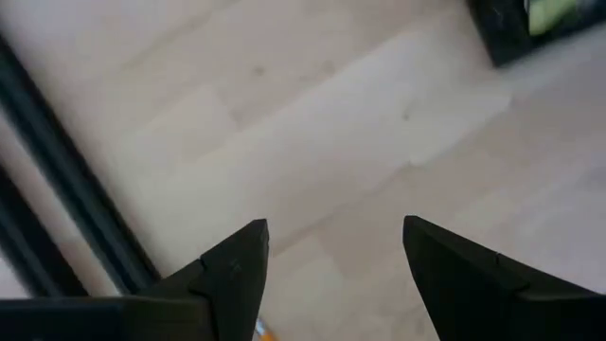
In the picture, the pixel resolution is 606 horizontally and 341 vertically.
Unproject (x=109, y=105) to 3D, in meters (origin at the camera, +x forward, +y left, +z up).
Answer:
(0.232, 0.149, 0.052)

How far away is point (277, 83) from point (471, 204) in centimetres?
17.6

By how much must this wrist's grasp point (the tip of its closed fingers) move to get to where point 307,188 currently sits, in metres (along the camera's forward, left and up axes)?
(0.125, 0.009, 0.008)

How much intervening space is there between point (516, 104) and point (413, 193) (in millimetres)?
107

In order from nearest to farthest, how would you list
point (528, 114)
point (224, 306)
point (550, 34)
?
1. point (224, 306)
2. point (550, 34)
3. point (528, 114)

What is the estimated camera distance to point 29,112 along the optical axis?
8.43 inches

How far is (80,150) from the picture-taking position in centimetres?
23.1

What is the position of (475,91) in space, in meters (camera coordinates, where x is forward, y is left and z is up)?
(0.236, -0.132, 0.064)

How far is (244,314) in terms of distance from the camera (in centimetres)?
7.9

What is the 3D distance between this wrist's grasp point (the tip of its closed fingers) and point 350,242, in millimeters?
133

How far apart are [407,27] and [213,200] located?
7.83 inches

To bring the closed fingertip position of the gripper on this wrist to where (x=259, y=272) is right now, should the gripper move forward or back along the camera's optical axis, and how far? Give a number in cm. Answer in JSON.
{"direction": "back", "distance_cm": 1.8}

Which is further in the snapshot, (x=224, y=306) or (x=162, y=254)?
(x=162, y=254)

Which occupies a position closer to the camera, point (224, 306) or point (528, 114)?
point (224, 306)

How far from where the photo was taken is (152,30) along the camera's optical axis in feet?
0.758

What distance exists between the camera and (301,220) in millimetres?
235

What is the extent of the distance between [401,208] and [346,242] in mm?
50

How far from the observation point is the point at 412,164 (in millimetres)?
236

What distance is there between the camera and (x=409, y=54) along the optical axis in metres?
0.234

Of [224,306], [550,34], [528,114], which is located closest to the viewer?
[224,306]

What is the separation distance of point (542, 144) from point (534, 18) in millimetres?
93

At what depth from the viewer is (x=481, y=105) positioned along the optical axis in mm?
236

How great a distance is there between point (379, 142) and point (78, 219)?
0.743ft

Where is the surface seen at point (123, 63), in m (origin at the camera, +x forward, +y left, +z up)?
(0.231, 0.138, 0.083)

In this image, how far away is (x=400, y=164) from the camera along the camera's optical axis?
0.773ft

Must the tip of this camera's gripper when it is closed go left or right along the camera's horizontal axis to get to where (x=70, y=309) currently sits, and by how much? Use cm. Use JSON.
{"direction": "left", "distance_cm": 3.7}

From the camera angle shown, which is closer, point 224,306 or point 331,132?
point 224,306
